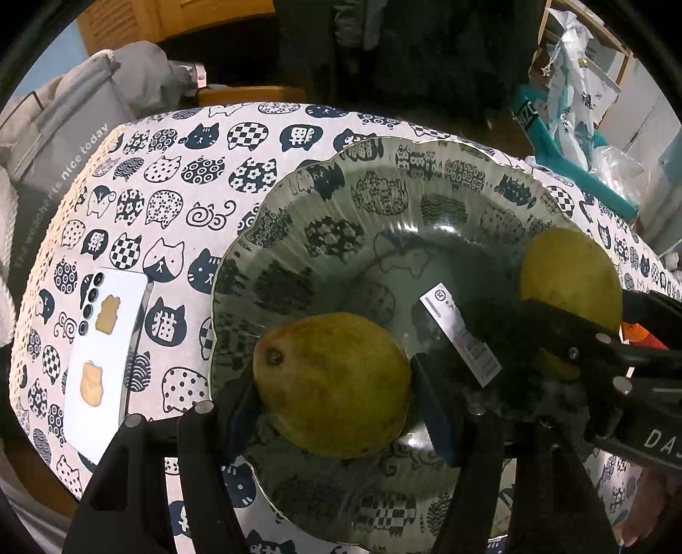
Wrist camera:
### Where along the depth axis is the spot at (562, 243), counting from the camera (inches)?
3.6 in.

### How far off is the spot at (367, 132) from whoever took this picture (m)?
0.199 m.

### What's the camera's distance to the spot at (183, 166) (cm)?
19.4 cm.

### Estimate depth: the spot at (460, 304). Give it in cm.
16.5 cm.

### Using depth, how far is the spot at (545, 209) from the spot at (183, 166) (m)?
0.303 m.

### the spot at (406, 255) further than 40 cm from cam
No.

